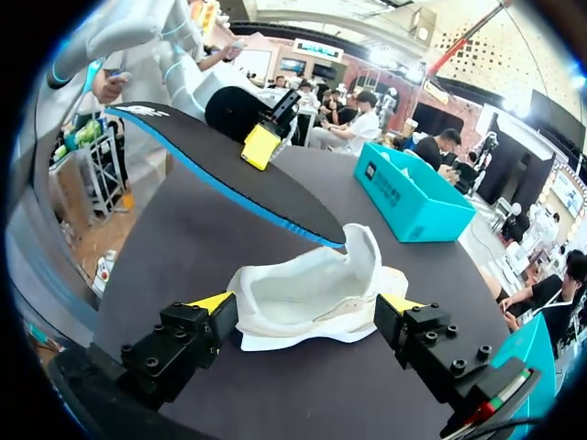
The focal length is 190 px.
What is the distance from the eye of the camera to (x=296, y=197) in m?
0.14

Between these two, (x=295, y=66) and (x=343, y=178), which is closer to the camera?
(x=343, y=178)

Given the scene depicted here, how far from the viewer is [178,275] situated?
0.26m

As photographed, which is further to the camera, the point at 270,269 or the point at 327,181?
the point at 327,181

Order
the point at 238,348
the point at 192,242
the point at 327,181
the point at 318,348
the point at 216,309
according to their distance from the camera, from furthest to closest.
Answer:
the point at 327,181 → the point at 192,242 → the point at 318,348 → the point at 238,348 → the point at 216,309

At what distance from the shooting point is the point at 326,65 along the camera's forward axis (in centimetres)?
459.4

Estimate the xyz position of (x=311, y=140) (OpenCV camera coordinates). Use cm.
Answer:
(5.7, -107.9, 229.2)

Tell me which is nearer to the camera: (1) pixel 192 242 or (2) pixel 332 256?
(2) pixel 332 256

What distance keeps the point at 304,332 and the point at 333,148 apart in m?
2.37

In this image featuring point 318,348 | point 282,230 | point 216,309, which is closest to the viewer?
point 216,309

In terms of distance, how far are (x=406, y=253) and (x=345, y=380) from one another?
1.105 feet

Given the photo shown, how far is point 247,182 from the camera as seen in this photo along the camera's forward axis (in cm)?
10.3

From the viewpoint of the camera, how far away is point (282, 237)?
386 mm

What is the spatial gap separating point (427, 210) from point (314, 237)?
0.40m

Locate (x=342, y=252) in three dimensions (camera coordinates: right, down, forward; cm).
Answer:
(7.3, 5.6, 39.0)

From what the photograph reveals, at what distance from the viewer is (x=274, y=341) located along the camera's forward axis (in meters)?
0.22

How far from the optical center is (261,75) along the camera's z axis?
14.458 ft

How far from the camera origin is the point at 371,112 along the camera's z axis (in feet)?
6.40

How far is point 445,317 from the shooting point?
0.204ft

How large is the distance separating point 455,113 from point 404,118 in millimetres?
1807

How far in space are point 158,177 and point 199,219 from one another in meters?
0.57

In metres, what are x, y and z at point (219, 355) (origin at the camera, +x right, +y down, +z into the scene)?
(-0.116, 0.172, 0.195)

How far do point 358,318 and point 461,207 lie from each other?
1.482 feet
